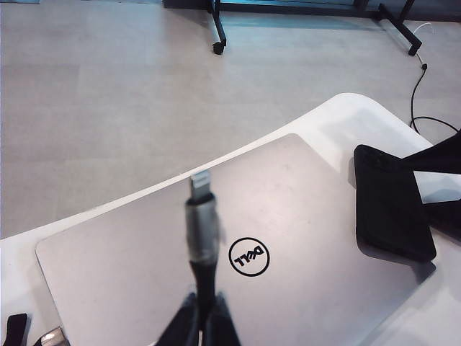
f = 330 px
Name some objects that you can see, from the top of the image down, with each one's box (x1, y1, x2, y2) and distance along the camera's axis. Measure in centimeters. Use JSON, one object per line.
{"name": "black metal stand", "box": [377, 0, 422, 56], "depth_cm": 224.8}
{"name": "black plastic part", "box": [373, 11, 384, 22], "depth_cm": 231.7}
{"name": "black plastic part", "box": [212, 42, 224, 55], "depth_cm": 178.2}
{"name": "black plastic part", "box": [403, 132, 461, 174], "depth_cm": 34.5}
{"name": "silver dell laptop", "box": [36, 135, 434, 346], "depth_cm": 31.4}
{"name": "black plastic part", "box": [354, 145, 436, 262], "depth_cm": 36.2}
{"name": "black plastic part", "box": [3, 314, 27, 346], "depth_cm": 26.5}

